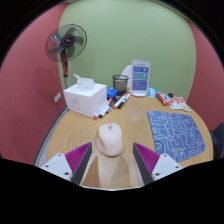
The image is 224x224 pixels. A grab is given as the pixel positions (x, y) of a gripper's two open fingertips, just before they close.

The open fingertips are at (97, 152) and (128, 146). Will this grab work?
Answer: No

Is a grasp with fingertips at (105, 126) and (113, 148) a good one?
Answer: No

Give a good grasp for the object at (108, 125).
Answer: [[94, 142], [124, 136]]

